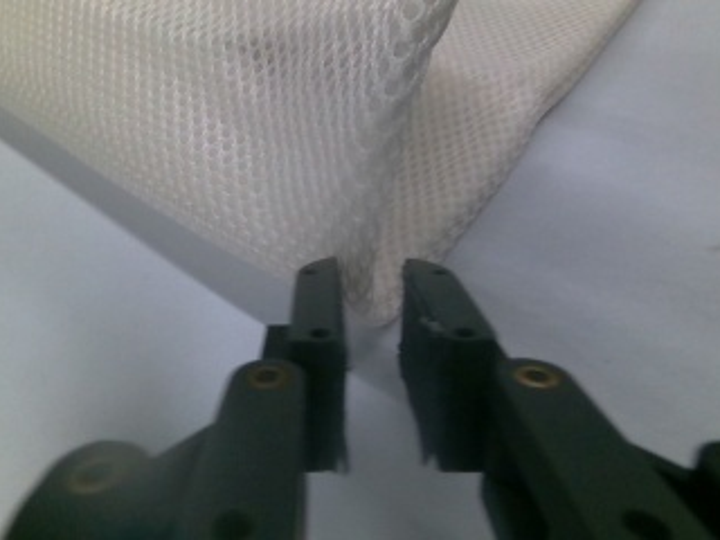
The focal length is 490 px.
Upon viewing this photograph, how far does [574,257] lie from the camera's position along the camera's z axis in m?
0.141

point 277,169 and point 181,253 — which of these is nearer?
point 277,169

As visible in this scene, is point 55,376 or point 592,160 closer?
point 55,376

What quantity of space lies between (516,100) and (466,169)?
40 mm

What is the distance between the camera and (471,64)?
0.175 metres

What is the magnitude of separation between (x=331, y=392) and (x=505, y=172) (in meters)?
0.102

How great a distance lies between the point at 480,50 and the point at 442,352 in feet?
0.479

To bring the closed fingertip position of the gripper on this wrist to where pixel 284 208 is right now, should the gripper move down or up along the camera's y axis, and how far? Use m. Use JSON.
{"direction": "up", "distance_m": 0.021}

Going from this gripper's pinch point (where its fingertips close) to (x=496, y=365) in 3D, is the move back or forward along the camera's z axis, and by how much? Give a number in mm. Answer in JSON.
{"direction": "back", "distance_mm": 41}

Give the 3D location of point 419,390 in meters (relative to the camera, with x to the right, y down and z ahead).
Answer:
(0.010, 0.020, 0.083)

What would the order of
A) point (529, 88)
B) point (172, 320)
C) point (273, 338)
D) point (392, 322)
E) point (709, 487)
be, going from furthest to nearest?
point (529, 88) → point (172, 320) → point (392, 322) → point (273, 338) → point (709, 487)

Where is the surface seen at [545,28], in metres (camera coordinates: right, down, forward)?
(0.072, -0.094, 0.194)

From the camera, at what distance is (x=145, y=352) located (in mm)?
131

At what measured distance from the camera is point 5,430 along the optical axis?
0.120 meters

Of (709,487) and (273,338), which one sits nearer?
(709,487)

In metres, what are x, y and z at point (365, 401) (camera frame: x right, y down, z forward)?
(0.001, 0.032, 0.118)

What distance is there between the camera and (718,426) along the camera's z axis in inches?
4.50

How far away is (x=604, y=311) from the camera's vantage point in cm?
13.2

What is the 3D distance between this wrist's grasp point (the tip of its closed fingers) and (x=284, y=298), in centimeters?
2.6

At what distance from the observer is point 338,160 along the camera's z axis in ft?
0.369

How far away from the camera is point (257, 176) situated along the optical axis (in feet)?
0.403

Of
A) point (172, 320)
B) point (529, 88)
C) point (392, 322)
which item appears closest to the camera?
point (392, 322)

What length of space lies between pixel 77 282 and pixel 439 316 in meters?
0.120

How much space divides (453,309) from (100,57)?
143mm

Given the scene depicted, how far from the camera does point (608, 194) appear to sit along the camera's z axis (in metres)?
0.153

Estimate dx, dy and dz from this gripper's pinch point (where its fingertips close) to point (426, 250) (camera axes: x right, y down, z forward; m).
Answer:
(0.015, -0.011, 0.013)
